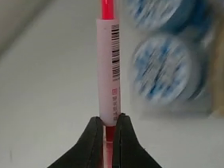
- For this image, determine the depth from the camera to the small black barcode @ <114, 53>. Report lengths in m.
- 0.121 metres
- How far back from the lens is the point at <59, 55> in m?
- 0.437 metres
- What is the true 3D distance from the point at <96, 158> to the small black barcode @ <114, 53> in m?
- 0.044 metres
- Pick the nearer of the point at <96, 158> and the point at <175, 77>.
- the point at <96, 158>
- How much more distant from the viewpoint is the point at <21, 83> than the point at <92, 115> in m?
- 0.078 metres
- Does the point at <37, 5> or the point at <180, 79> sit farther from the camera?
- the point at <37, 5>
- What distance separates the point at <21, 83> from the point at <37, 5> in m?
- 0.119 metres
